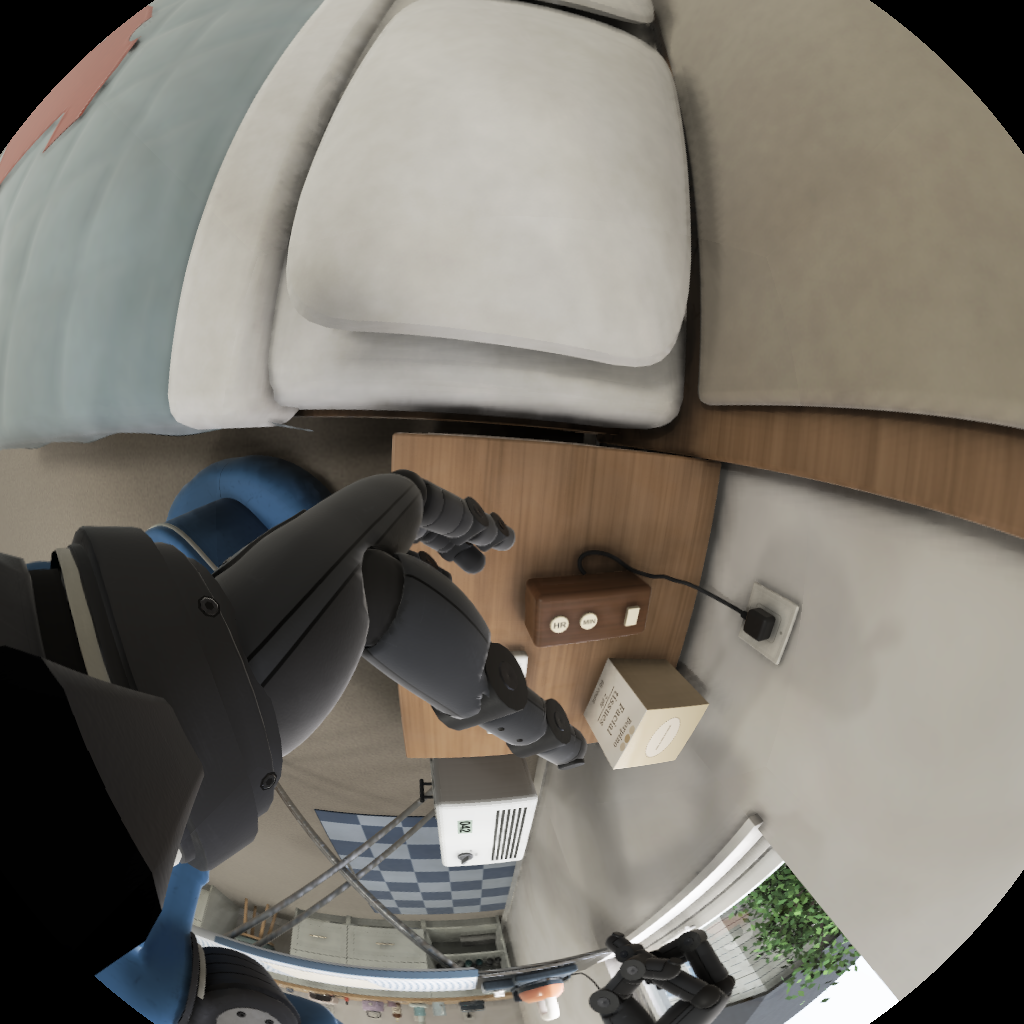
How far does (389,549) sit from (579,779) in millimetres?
1156

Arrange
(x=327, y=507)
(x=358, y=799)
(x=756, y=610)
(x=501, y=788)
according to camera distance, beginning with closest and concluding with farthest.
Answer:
(x=327, y=507) → (x=756, y=610) → (x=501, y=788) → (x=358, y=799)

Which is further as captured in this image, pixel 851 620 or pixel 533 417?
pixel 533 417

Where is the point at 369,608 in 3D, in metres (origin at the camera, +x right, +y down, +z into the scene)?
(-0.032, 0.021, 0.078)

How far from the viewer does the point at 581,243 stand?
279mm

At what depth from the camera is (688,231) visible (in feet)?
1.033

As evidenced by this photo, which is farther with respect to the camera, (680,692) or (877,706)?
(680,692)

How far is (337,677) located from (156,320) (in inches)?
21.66

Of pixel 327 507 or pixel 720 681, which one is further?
pixel 720 681

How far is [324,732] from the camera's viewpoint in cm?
107.4

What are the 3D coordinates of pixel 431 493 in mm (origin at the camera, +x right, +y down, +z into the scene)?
(-31, -7, 142)

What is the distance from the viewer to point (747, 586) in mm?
441

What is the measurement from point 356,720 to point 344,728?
6.9 cm

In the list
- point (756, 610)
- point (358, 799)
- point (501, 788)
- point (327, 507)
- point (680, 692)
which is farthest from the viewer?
point (358, 799)

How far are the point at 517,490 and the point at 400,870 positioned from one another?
2327 mm

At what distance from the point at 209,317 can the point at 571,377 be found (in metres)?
0.437

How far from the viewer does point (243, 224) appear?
0.267 metres

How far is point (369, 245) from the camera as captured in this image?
0.831 feet

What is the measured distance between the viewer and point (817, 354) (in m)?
0.238

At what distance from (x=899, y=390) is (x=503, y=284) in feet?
1.116

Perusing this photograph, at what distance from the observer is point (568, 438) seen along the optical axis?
101.1 centimetres

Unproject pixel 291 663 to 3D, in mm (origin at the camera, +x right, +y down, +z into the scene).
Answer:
(-37, 25, 52)

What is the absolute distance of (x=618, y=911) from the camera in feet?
1.770
